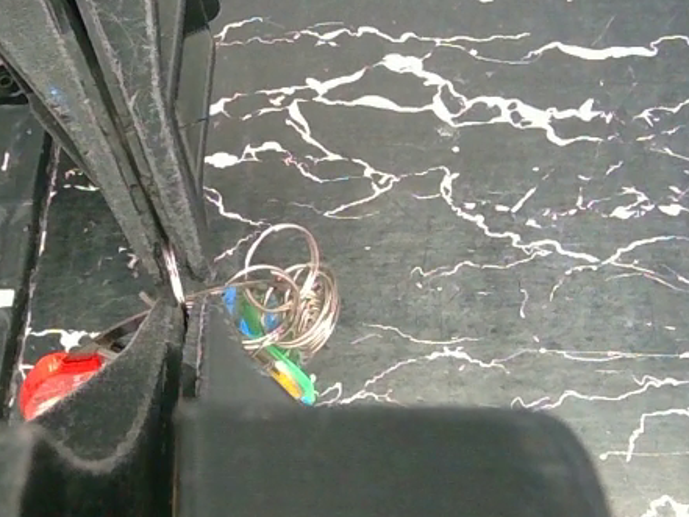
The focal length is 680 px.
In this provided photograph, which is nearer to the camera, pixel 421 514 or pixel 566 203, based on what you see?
pixel 421 514

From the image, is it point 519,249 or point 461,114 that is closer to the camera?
point 519,249

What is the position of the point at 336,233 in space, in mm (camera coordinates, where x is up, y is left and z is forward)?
(12, 5, 333)

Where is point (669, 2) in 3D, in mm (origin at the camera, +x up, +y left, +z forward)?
(138, -172, 391)

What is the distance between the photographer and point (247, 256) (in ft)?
1.064

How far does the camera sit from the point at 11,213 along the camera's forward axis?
0.330 m

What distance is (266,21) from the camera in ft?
1.240

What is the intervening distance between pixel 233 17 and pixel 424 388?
228mm

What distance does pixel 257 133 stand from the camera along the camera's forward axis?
0.351 meters

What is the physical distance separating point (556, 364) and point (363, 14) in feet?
0.689

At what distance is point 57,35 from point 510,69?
0.952ft

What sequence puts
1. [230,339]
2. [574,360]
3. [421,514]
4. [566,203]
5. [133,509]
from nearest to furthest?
[421,514], [133,509], [230,339], [574,360], [566,203]

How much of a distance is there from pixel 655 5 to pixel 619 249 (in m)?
0.148

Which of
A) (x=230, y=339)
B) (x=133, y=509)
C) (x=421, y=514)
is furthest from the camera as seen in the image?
(x=230, y=339)

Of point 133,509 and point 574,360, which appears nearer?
point 133,509

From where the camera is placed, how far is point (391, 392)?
1.008 ft

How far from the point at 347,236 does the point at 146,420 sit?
25.9 cm

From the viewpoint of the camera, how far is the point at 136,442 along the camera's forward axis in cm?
6.7

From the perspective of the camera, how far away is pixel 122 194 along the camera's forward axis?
0.136 metres

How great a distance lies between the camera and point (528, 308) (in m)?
0.325

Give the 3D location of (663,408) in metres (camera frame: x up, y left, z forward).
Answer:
(-0.062, -0.131, 0.312)

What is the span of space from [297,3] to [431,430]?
383 mm

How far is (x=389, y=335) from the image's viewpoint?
1.038ft
